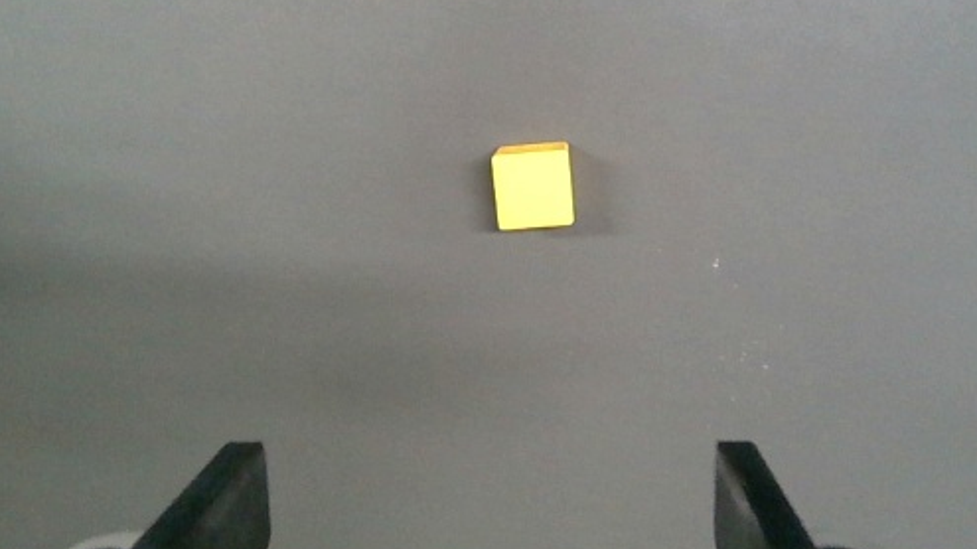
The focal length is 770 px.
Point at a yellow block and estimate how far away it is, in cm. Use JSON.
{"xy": [531, 174], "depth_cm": 50.3}
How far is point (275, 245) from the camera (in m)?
0.569
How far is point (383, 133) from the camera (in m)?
0.551
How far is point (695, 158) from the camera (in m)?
0.545
